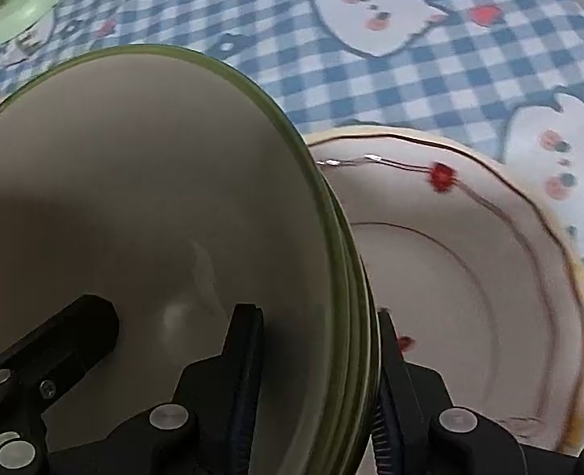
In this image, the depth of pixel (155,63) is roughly 0.104 metres.
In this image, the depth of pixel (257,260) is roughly 0.124 metres.
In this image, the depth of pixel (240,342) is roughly 0.102 metres.
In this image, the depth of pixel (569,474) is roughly 0.066 metres.
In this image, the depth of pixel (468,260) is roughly 0.196 metres.
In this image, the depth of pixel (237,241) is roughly 0.127 metres.
